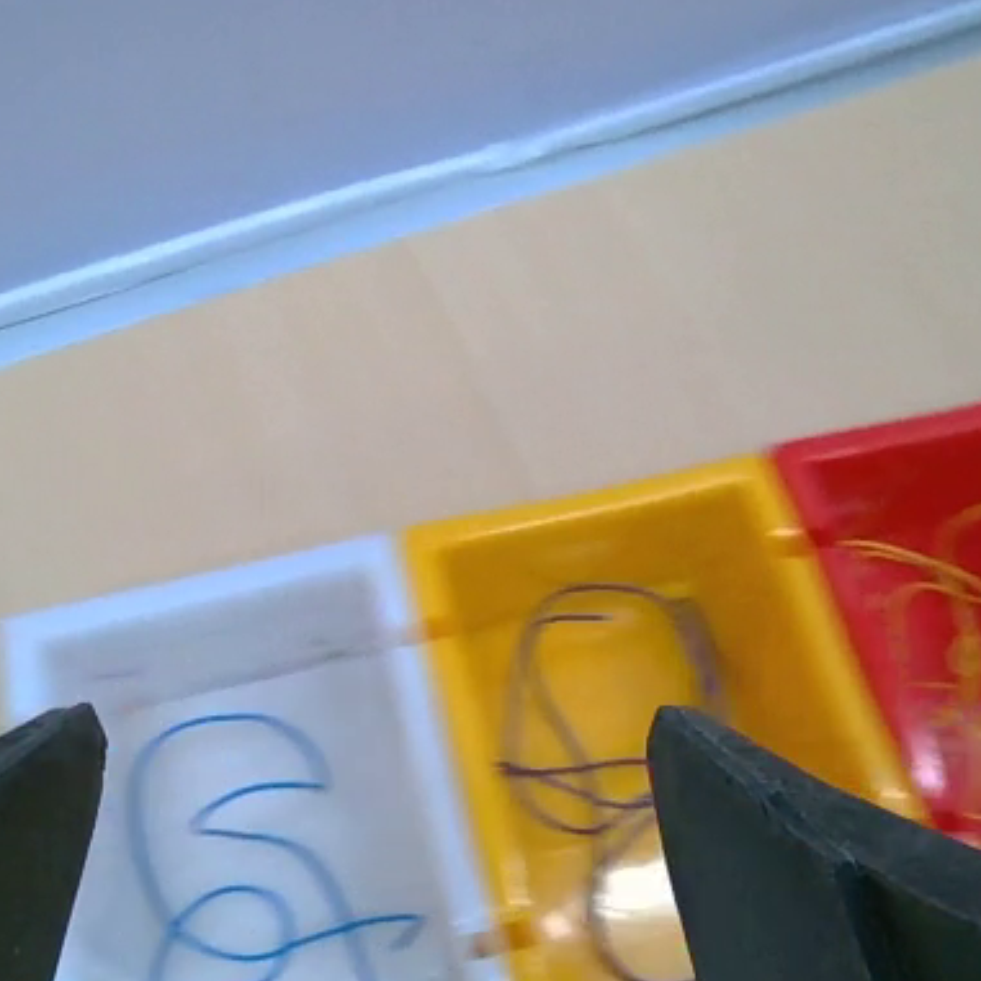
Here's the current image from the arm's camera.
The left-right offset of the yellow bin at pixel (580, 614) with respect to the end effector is 0.066 m right.
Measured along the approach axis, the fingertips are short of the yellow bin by 0.145 m.
